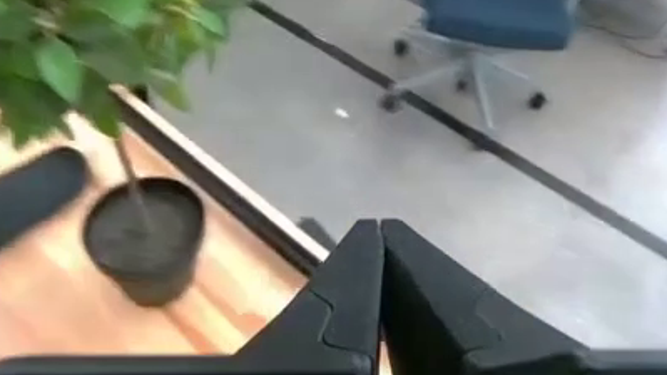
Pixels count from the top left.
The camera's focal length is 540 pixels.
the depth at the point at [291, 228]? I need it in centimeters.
68.5 cm.
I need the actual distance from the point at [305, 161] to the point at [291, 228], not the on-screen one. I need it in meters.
1.526 m.
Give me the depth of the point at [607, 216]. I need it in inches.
88.2 in.
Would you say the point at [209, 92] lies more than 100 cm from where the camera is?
Yes.
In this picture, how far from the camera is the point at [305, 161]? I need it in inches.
86.7 in.
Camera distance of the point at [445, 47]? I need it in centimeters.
272.7 cm.
